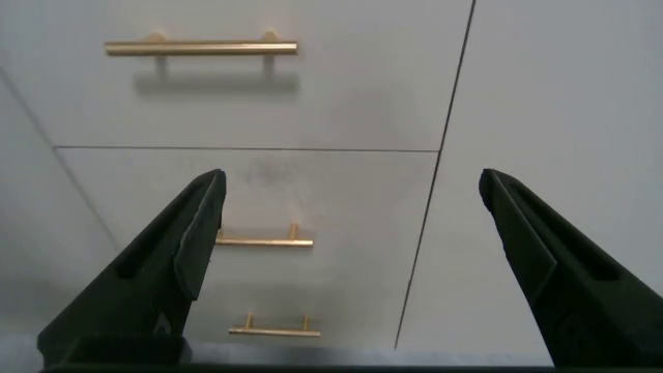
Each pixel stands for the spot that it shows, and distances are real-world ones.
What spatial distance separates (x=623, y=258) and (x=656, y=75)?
0.290 metres

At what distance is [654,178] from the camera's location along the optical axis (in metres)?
0.348

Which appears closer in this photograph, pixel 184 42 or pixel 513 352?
pixel 184 42

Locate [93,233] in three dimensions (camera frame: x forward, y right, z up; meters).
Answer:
(0.421, -0.296, -0.060)

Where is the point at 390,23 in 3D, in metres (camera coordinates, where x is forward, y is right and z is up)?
(0.246, 0.045, 0.119)

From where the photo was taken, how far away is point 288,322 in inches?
22.67

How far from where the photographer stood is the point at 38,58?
10.54 inches

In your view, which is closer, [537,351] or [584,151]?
[584,151]

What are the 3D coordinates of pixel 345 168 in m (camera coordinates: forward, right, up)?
(0.341, 0.017, 0.018)

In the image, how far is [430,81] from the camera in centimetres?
27.6

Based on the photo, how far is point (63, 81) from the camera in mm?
280

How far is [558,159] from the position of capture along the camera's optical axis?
33.0 cm

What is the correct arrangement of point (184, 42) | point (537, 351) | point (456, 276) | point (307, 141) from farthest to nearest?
point (537, 351) → point (456, 276) → point (307, 141) → point (184, 42)

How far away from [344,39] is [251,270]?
0.337 metres

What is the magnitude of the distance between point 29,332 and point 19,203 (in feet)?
1.374

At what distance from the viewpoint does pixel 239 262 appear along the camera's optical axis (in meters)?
0.456

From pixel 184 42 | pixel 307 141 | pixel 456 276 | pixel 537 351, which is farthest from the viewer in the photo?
pixel 537 351

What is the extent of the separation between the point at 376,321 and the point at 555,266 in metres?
0.531

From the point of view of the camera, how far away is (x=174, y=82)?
0.917 feet

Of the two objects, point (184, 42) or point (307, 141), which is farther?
point (307, 141)

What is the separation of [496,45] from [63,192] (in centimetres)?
45.4

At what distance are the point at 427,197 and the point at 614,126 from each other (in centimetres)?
18.0

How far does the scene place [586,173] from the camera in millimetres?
344
